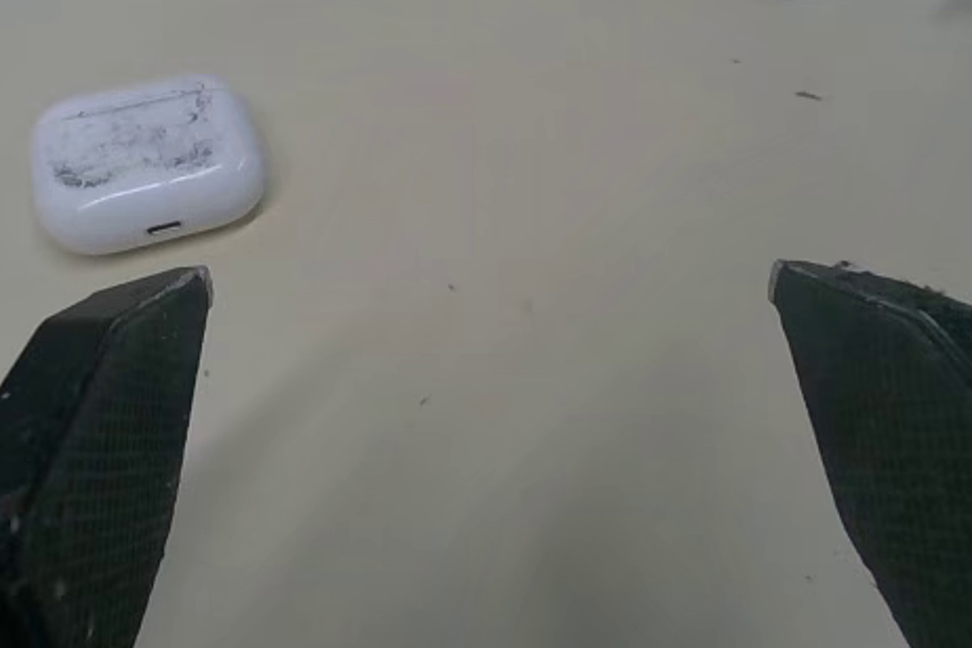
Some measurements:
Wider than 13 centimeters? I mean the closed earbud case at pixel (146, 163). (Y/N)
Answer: N
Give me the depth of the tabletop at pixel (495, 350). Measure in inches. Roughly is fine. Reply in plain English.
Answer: Measured from the camera, the tabletop at pixel (495, 350) is 7 inches away.
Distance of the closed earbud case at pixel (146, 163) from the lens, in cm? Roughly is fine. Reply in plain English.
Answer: The closed earbud case at pixel (146, 163) is at a depth of 19 centimeters.
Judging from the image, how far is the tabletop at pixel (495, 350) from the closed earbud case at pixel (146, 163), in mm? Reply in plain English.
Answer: A straight line from the tabletop at pixel (495, 350) to the closed earbud case at pixel (146, 163) would be 91 millimeters long.
